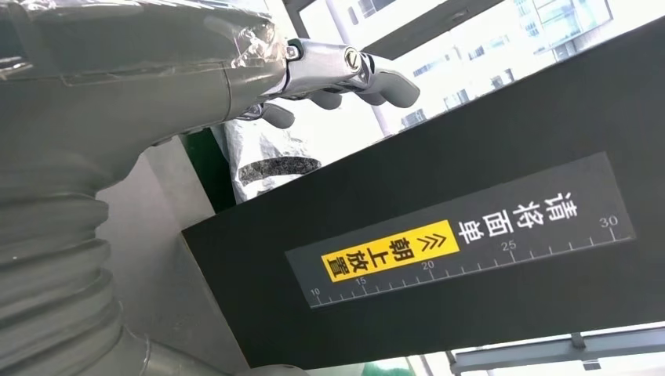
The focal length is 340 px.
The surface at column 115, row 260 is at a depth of 22.8 cm.
